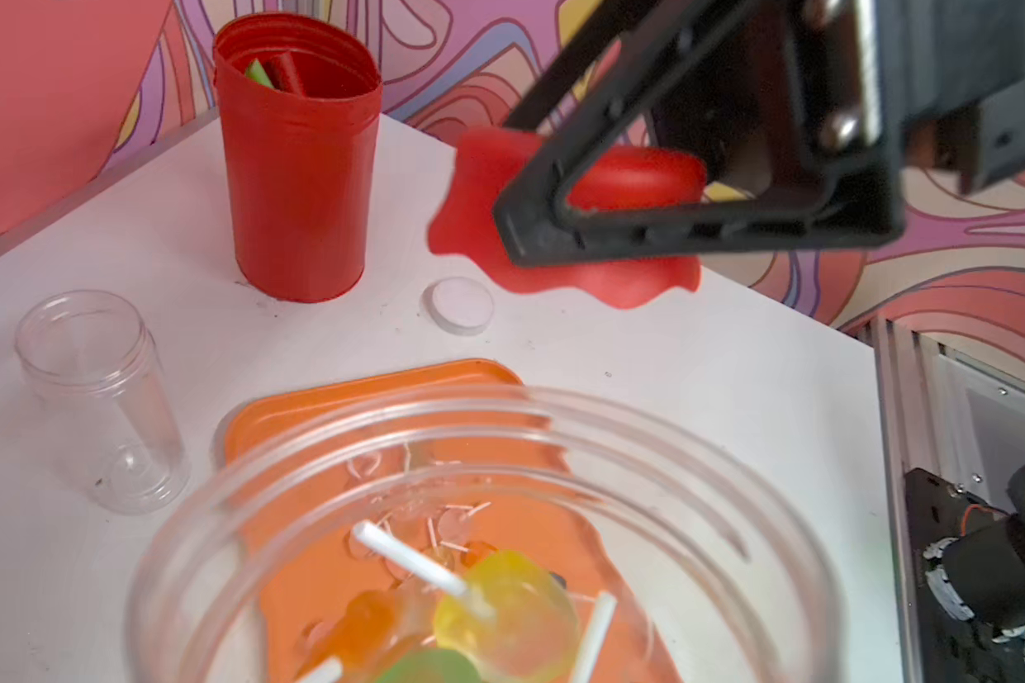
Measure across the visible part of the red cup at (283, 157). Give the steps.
True span ~ 10.1 cm
Edge pixels: (226, 164), (374, 148)
Span in pixels = sqrt((374 - 226)**2 + (164 - 148)**2) = 149 px
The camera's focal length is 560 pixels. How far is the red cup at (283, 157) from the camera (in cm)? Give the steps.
Distance = focal length * true span / span in pixels = 560 * 10.1 / 149 = 38.0 cm
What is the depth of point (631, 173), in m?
0.136
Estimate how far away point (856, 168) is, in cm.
11.7
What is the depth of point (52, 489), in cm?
32.8
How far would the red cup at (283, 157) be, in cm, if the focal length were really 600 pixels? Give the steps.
Distance = focal length * true span / span in pixels = 600 * 10.1 / 149 = 40.7 cm
